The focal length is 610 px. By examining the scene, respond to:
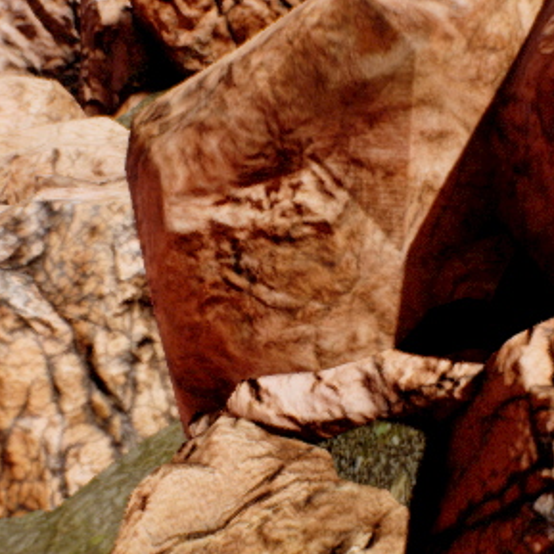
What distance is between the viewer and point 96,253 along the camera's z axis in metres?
19.7

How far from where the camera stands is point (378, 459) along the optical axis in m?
3.91

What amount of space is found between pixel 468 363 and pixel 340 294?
1034 millimetres

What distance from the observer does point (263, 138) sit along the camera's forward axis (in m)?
4.30

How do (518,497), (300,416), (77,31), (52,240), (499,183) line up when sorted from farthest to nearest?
(77,31), (52,240), (300,416), (499,183), (518,497)

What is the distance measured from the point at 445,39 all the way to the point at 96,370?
1672cm

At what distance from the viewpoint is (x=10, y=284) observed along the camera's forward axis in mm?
19665

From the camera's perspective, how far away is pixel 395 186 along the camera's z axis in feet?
13.5

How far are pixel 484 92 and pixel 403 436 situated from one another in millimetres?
2330

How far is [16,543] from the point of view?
55.7 feet

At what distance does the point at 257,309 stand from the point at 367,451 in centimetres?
127

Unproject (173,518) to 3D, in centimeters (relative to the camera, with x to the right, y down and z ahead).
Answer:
(-66, 158, 409)

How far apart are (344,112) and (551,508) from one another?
9.06 ft

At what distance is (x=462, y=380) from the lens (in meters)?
3.64

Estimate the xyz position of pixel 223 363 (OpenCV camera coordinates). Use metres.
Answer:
(-0.39, 0.66, 4.76)

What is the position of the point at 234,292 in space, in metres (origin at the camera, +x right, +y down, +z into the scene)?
(-0.29, 0.11, 4.55)

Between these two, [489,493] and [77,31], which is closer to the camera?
[489,493]

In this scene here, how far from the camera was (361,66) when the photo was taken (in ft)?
13.0

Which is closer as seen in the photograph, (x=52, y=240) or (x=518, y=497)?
(x=518, y=497)

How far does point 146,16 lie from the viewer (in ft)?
196

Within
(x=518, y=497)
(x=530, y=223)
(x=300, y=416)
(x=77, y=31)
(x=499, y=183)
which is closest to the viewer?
(x=518, y=497)

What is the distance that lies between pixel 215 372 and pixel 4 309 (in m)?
16.1

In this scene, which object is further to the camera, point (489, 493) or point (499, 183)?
point (499, 183)
